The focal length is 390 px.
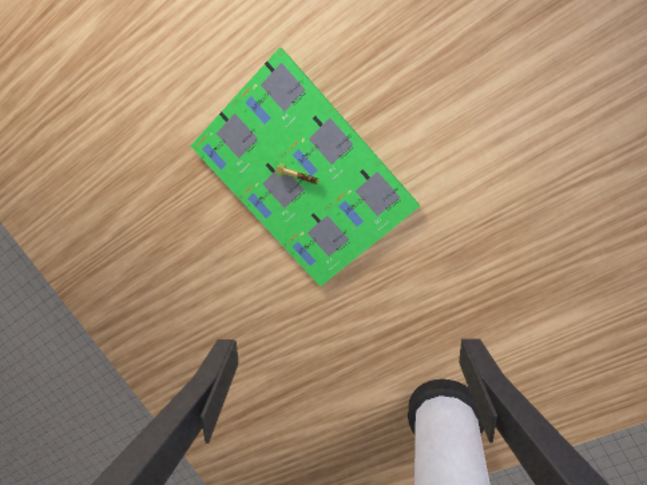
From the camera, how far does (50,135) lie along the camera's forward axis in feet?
1.648

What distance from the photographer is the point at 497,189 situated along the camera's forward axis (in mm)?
396

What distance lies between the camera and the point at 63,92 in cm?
47.9

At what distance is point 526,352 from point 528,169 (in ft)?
0.693

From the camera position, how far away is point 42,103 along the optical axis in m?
0.490

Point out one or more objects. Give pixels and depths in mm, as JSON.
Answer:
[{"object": "bolt", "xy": [294, 174], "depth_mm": 422}, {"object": "book", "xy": [308, 146], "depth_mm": 419}]

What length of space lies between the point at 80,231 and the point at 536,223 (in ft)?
1.825

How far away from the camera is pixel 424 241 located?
17.06 inches

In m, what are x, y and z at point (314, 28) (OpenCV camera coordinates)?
(-0.007, -0.219, 0.388)

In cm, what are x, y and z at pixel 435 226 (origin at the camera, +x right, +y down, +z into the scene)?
(12.5, -1.9, 42.5)

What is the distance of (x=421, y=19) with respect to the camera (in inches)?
14.23

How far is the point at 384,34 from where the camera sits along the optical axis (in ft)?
1.226

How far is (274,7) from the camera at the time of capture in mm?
390
